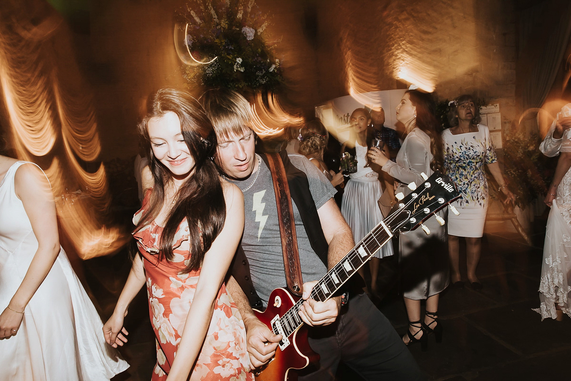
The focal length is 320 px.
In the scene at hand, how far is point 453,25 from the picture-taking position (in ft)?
20.5

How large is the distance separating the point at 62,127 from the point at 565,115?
9.04 metres

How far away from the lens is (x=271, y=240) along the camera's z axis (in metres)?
1.62

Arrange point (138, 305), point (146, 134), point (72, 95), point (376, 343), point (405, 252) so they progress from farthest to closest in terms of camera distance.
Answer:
point (72, 95), point (138, 305), point (405, 252), point (376, 343), point (146, 134)

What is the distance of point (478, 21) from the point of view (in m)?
6.11

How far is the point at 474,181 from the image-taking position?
350 centimetres

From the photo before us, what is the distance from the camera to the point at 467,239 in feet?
12.5

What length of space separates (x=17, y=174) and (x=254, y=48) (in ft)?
7.08

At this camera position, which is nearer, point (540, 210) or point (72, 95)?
point (540, 210)

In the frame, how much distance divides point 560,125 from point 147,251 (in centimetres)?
373

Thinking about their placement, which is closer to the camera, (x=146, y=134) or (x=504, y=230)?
(x=146, y=134)

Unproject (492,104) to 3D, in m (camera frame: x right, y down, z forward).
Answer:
(3.92, -1.63, 6.06)

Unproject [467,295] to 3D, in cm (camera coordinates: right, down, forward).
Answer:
(211, 121, 370)

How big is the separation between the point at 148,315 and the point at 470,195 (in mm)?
3968

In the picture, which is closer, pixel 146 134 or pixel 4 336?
pixel 146 134

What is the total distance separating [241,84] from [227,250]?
216 cm

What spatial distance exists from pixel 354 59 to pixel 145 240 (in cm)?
840

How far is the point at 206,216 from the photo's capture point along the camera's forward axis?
123 cm

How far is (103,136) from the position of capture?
328 inches

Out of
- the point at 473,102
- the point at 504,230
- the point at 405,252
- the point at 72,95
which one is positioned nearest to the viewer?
the point at 405,252

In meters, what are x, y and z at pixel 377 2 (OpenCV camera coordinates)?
(2.14, -4.35, 7.40)

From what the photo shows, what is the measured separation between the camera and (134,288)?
1.55 meters

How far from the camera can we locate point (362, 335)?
153cm
